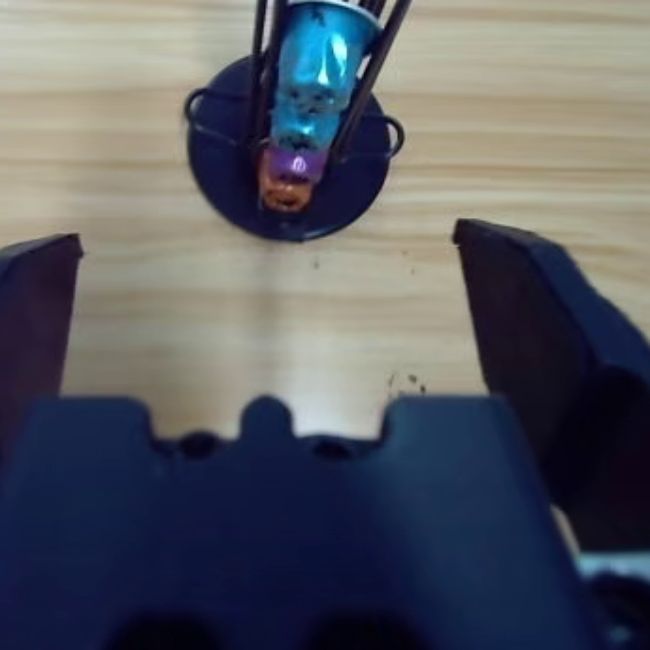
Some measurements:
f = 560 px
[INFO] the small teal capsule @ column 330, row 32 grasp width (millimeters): 26
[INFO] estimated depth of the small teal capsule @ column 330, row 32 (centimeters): 17.5
